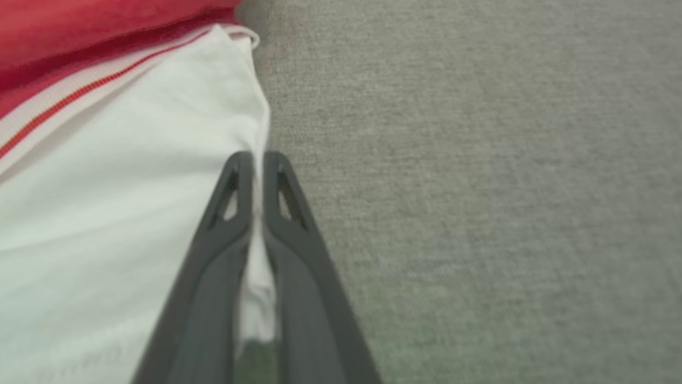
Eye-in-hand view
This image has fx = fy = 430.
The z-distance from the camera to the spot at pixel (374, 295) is 10.9 cm.
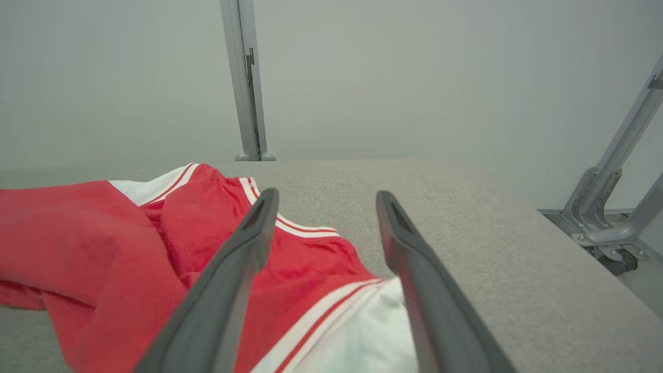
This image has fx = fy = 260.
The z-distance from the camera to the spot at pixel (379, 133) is 68.6 cm.
